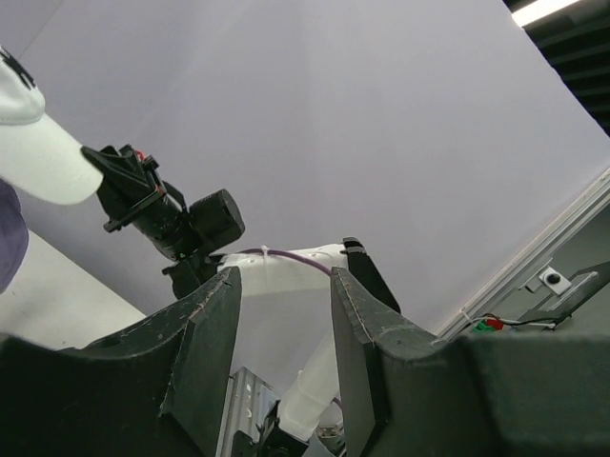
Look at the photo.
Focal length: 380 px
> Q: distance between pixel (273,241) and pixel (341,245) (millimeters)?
303mm
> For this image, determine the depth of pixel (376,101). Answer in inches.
29.3in
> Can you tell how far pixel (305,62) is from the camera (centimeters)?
72.0cm
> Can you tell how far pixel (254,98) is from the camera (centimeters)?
73.1cm
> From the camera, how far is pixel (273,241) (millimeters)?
806mm
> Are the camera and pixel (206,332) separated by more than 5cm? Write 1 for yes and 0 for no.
1
